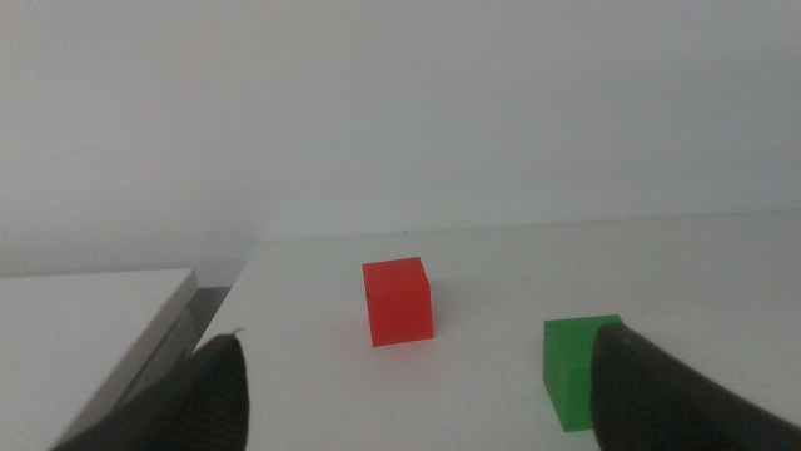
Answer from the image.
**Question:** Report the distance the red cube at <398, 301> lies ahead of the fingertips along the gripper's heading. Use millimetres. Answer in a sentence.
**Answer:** The approach depth from the fingertips to the red cube at <398, 301> is about 279 millimetres.

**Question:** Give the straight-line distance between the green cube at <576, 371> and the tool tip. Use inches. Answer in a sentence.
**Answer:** Measured from the fingertips, the green cube at <576, 371> is 9.4 inches away.

